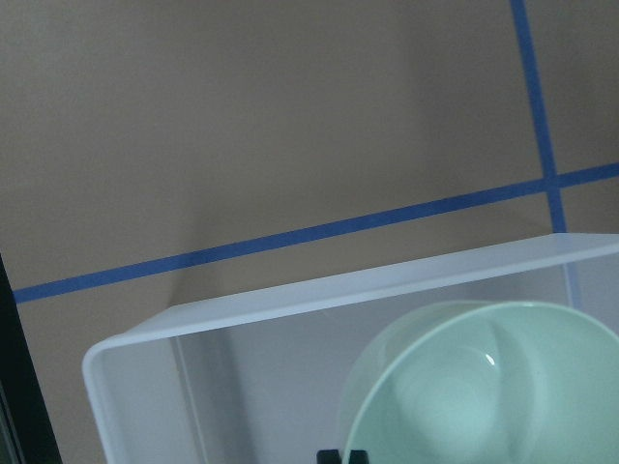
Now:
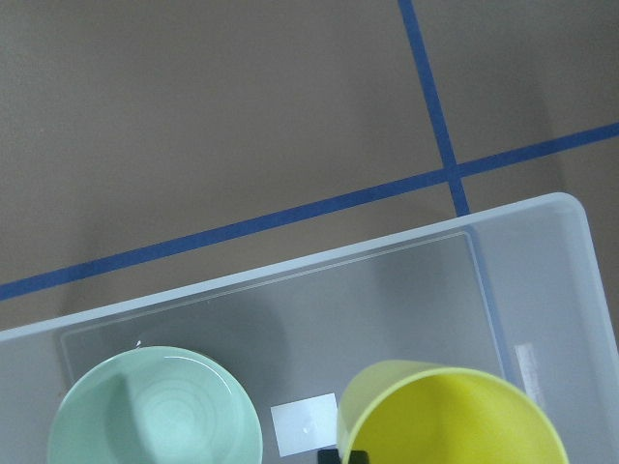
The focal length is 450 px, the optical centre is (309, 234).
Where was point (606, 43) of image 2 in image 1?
out of view
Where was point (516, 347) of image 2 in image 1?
out of view
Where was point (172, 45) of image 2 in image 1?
out of view
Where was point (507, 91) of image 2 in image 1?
out of view
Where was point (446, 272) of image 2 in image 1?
out of view
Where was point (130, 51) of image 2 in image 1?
out of view
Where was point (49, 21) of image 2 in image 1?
out of view
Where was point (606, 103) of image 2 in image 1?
out of view
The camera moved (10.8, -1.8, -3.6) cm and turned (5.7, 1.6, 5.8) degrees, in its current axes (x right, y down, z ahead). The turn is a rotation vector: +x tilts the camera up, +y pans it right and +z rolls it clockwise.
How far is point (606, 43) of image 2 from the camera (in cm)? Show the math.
Same point in image 1: out of view, so can't triangulate
Depth ≈ 34.2 cm
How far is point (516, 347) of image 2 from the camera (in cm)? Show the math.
Same point in image 1: out of view, so can't triangulate
Depth ≈ 32.7 cm
